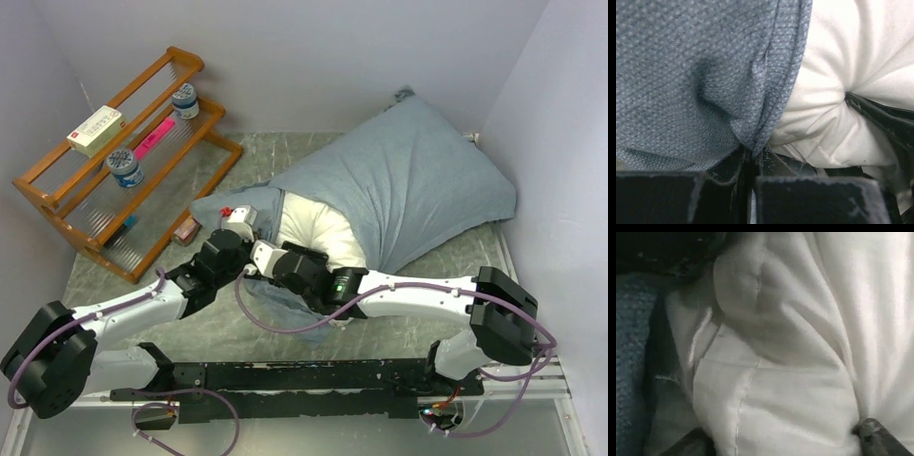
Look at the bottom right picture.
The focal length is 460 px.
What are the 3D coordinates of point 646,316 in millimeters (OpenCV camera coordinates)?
(-36, -8, 145)

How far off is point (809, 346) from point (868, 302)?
0.075 ft

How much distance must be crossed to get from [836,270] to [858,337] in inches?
0.79

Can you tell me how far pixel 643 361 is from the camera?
148 millimetres

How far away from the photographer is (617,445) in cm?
14.4

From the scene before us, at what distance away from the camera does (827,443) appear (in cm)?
12.0

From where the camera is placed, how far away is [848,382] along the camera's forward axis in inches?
5.09

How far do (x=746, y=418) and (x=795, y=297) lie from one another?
3.5cm

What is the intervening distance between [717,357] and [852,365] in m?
0.038

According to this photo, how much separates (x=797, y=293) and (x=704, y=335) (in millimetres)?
30

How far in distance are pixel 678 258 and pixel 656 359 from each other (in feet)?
0.137

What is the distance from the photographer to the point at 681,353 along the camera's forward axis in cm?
13.5

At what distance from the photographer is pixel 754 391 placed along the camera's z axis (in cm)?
12.5

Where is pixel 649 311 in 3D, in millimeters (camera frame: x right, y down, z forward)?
(-35, -10, 145)

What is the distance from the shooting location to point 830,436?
4.80 inches

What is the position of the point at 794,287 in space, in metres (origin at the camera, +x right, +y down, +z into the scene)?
(0.009, -0.015, 0.129)

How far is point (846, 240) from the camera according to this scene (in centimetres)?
13.1

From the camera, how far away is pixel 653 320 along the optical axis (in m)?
0.147
